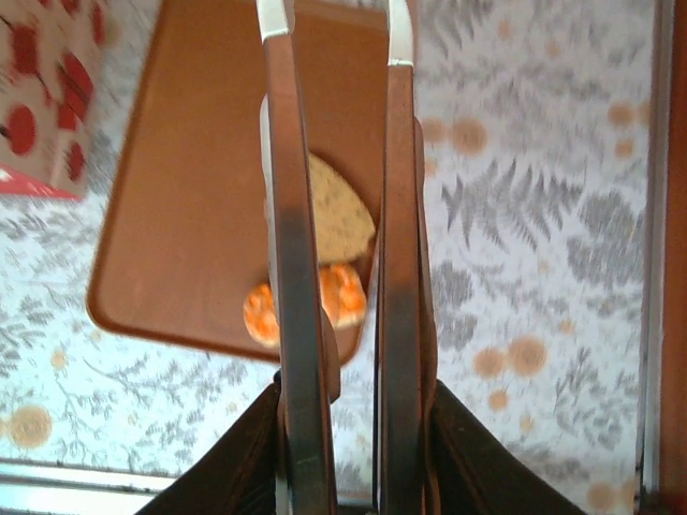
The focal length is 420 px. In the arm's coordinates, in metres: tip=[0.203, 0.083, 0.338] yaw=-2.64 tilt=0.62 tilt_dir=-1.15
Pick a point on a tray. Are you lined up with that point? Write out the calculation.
Tray: pixel (183, 256)
Going straight down, the gripper lands at: (333, 341)
Gap right in the picture ≈ -0.149 m
Gap up in the picture ≈ 0.086 m
Picture right, in the arm's axes = (cos(yaw), sin(yaw)) = (cos(-2.64), sin(-2.64)) = (-0.877, -0.481)
Picture up, in the arm's axes = (-sin(yaw), cos(yaw)) = (0.481, -0.877)
Move = gap right · picture right + gap up · picture up = -0.149 · (-0.877, -0.481) + 0.086 · (0.481, -0.877) = (0.172, -0.004) m
Goal = tip + move = (0.203, 0.083) + (0.172, -0.004) = (0.375, 0.079) m
Length of the move = √(0.172² + (-0.004)²) = 0.172 m
Lined up (within 0.02 m)? 0.172 ≥ 0.02, so no
